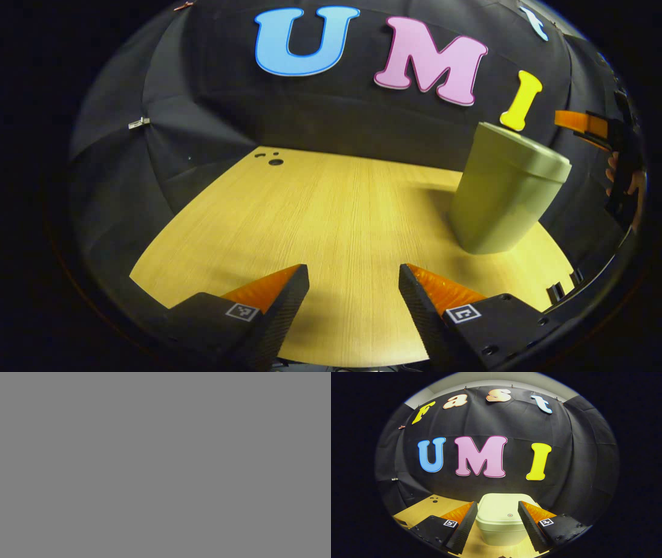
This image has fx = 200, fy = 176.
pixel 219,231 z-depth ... 37.6 cm
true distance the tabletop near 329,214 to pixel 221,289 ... 31.2 cm
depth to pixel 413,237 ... 40.1 cm
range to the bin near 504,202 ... 23.2 cm
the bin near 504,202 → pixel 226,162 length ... 90.3 cm
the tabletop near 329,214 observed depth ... 46.6 cm
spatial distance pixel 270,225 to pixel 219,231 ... 12.3 cm
